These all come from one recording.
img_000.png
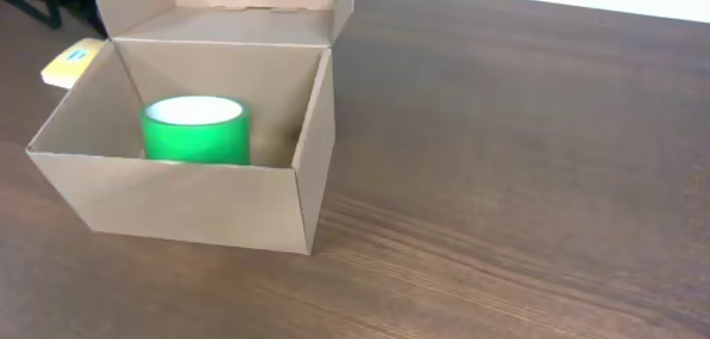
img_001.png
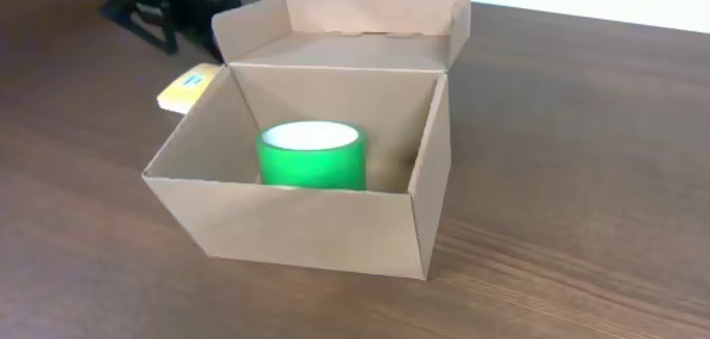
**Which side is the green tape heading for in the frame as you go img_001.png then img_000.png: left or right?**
Left.

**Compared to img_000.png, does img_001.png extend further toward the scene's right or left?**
Left.

